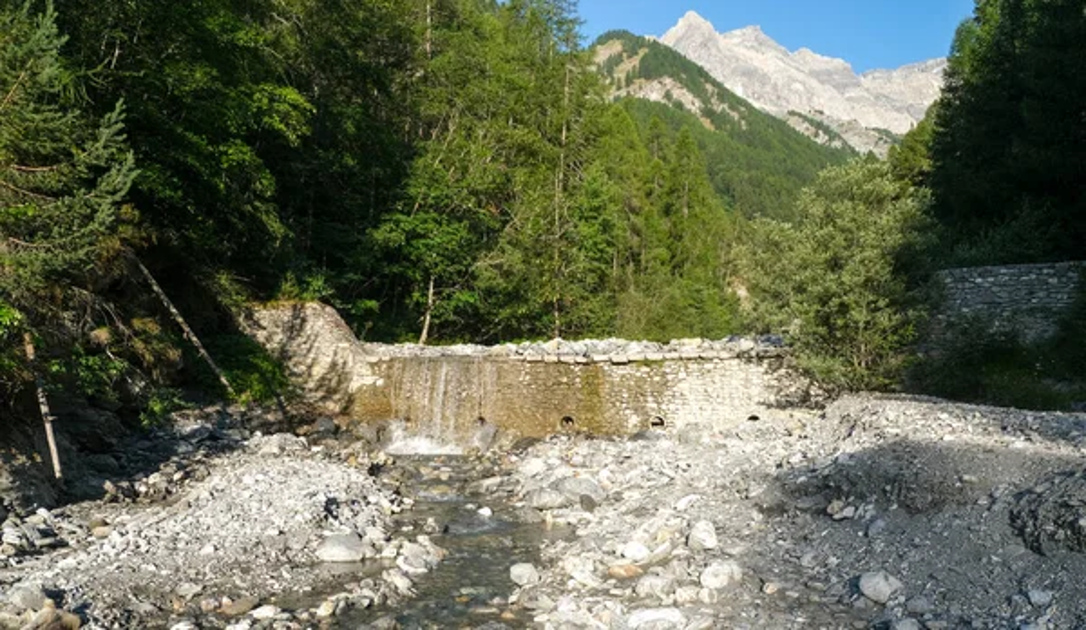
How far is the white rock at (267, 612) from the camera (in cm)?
716.0
